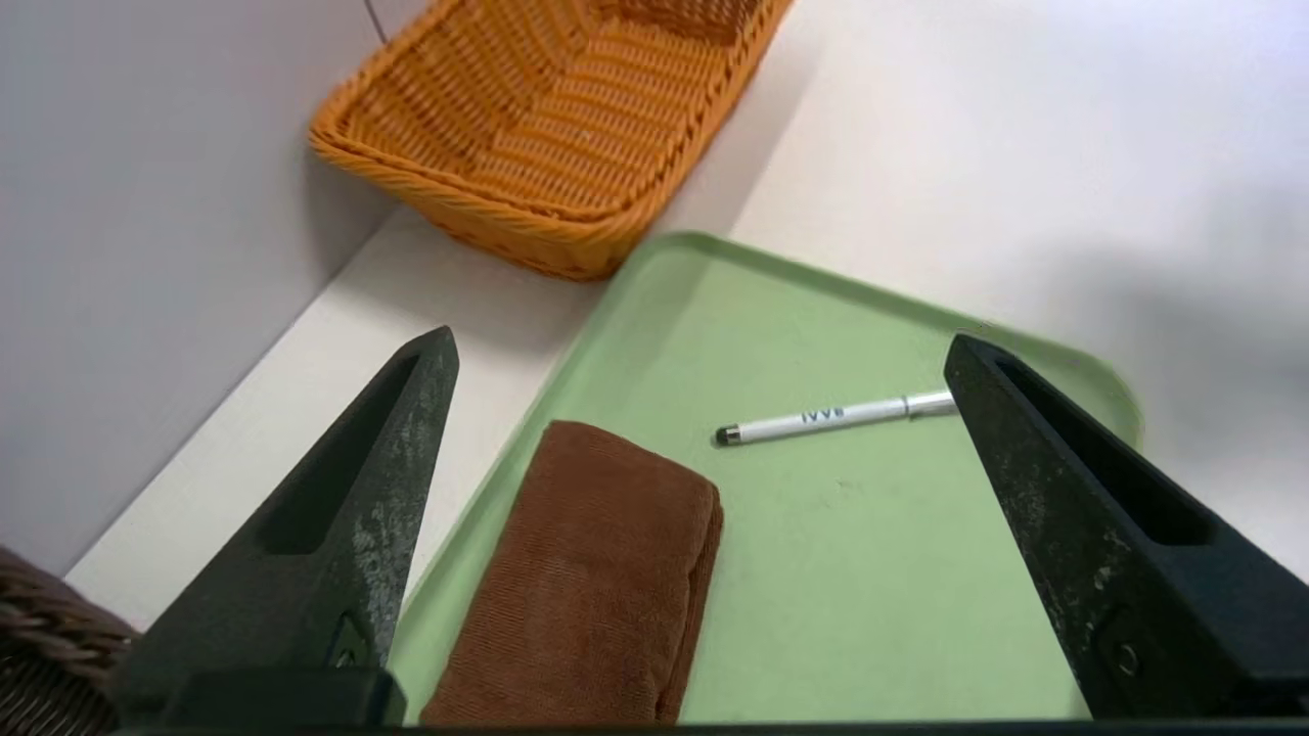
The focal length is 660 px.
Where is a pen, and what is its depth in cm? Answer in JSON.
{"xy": [920, 405], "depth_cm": 31.7}
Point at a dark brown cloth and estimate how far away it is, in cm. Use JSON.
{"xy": [575, 647], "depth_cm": 22.1}
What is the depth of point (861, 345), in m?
0.346
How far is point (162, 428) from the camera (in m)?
0.333
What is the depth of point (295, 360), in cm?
37.4
